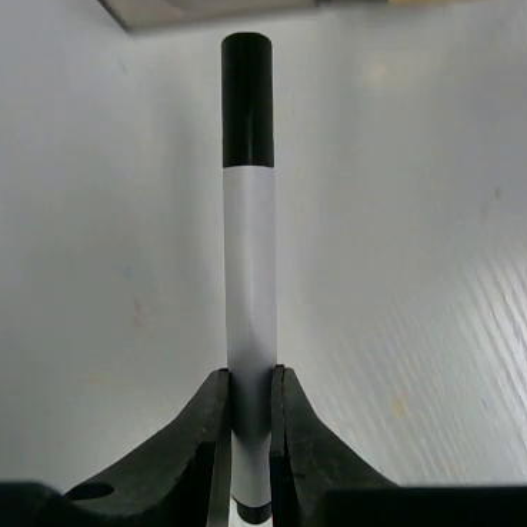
Query: To pick up the marker at 250,260, how wide is it across? I need it in inches.
Result: 0.5 inches
Query: At what distance from the camera does the marker at 250,260 appear? I need it in inches.
Result: 5.4 inches
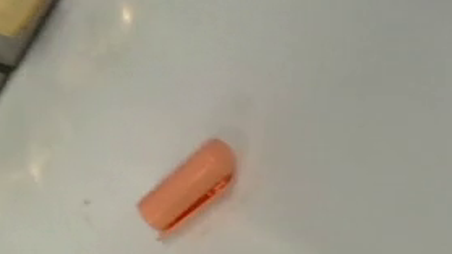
Query: To pick up the pinkish-orange marker at 203,180, how wide is it across? I need it in inches.
Result: 0.7 inches
Query: At what distance from the camera does the pinkish-orange marker at 203,180 appear? I need it in inches.
Result: 9.5 inches
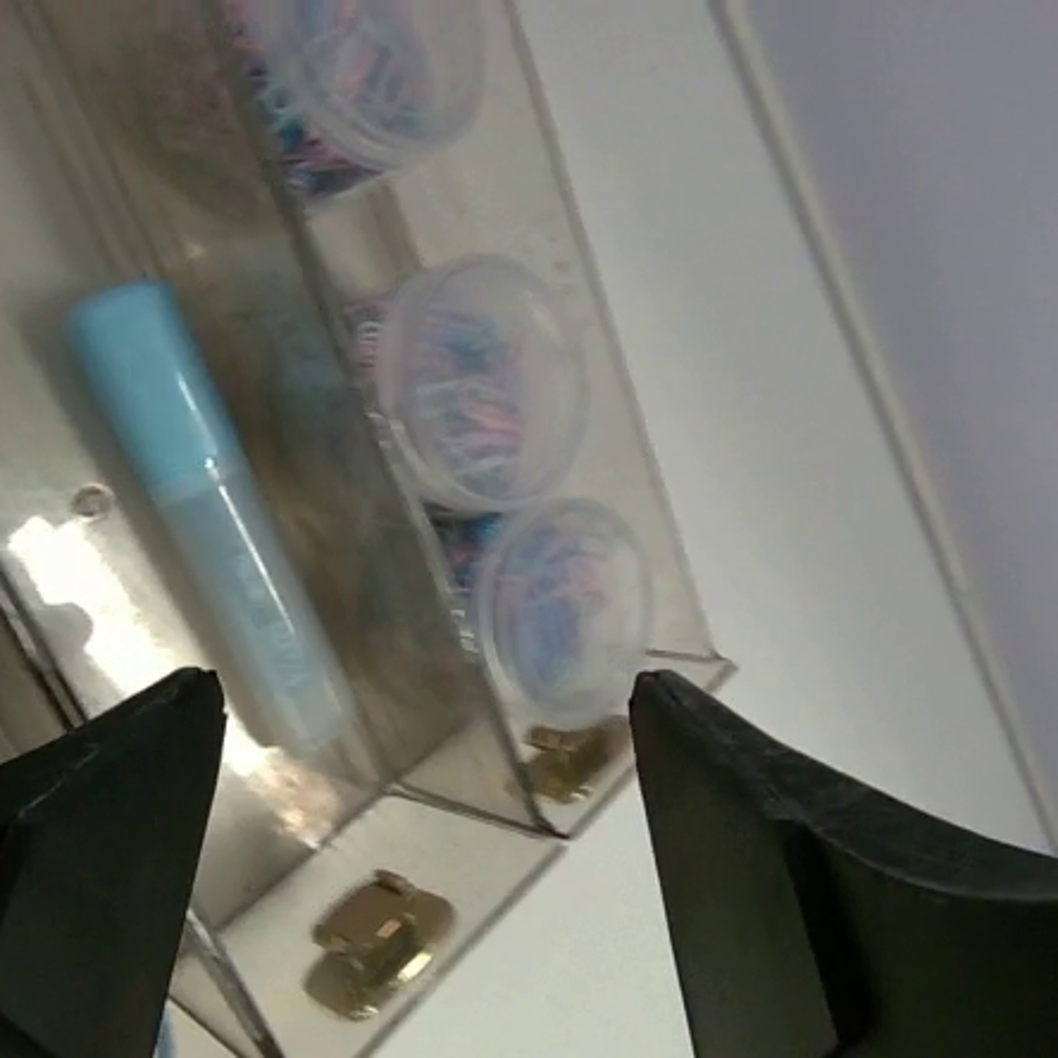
Query: To pick up the blue marker at 151,382, how wide is it across? I need it in inches.
Result: 0.9 inches
Query: At what distance from the camera does the blue marker at 151,382 appear? I need it in inches.
Result: 8.0 inches
